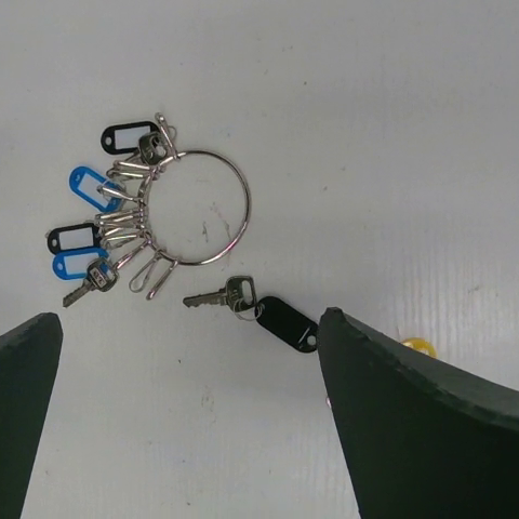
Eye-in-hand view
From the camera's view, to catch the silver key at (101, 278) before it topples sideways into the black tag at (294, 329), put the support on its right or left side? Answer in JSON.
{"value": "right"}
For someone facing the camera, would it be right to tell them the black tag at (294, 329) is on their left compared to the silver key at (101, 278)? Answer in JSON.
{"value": "yes"}
